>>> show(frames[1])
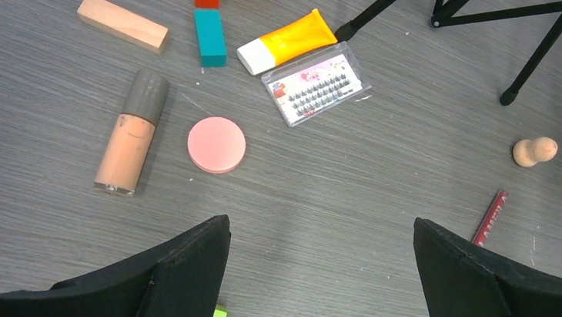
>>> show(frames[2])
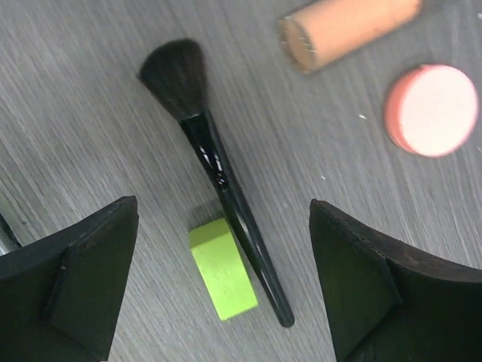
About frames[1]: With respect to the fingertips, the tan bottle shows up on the left side of the frame.
